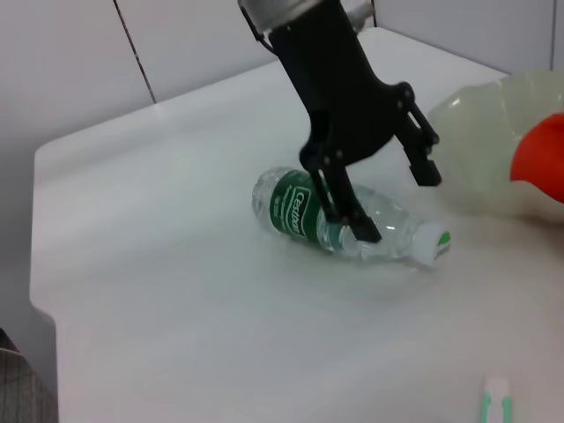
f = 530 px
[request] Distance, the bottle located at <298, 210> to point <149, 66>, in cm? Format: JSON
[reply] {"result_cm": 51.7}
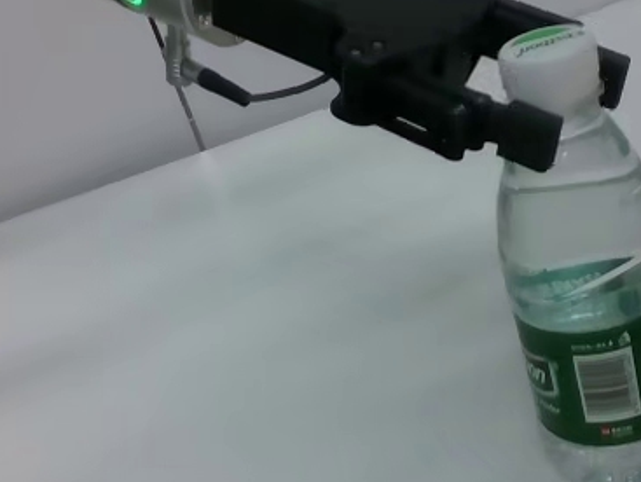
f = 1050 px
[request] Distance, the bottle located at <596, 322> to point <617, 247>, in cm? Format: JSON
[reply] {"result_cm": 2.8}
